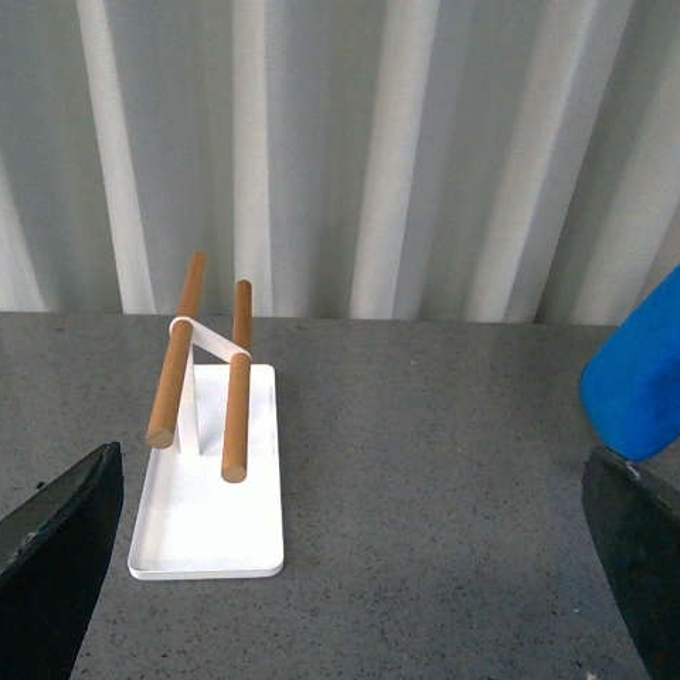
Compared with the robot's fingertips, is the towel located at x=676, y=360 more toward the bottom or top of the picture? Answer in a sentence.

The towel located at x=676, y=360 is nearer the top of the picture than the robot's fingertips.

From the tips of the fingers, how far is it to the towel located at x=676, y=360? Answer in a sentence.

The towel is located 39.4 cm from the end effector's fingertips.

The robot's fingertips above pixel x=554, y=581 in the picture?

Yes.

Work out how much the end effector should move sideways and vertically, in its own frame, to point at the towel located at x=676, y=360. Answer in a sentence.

To line the gripper up with the towel located at x=676, y=360 in its own frame, it should move 26.1 cm right and 13.7 cm down.

